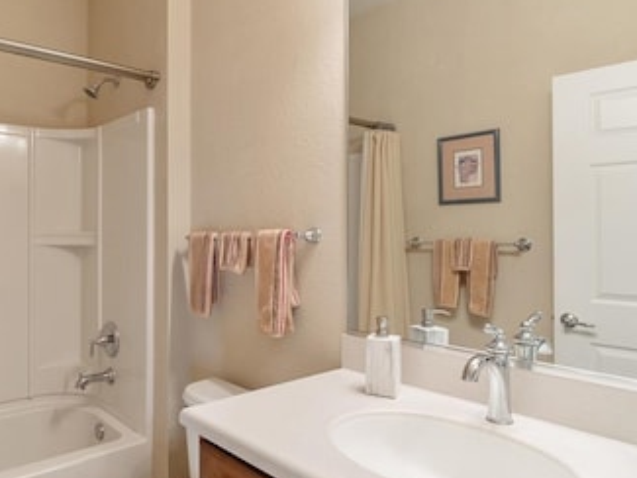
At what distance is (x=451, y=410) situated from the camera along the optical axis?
3.66 feet

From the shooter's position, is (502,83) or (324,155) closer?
(502,83)

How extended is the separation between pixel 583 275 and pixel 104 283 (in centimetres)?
189

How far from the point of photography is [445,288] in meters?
1.25

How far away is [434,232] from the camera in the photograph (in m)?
1.27

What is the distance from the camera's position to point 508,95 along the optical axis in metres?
1.17

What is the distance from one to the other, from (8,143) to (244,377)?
159cm

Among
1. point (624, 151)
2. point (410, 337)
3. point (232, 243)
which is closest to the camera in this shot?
point (624, 151)

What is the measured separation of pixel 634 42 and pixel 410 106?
45cm

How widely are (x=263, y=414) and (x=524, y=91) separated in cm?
89

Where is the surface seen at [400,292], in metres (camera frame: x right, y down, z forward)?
(0.19, 0.14, 1.32)

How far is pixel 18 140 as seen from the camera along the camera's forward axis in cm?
207

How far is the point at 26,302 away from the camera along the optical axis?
211 cm

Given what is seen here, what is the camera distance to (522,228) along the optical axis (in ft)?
3.78

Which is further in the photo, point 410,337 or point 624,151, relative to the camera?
point 410,337

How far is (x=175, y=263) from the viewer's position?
1874 mm

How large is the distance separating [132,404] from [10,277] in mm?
882

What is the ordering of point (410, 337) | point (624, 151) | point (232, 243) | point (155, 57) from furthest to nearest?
point (155, 57), point (232, 243), point (410, 337), point (624, 151)

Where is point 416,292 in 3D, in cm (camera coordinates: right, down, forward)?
(23, 14, 129)

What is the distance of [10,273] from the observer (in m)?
2.06

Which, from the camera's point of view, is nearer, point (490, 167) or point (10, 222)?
point (490, 167)

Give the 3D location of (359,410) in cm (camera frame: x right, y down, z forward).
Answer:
(7, 37, 108)

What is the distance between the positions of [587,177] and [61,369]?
230 cm
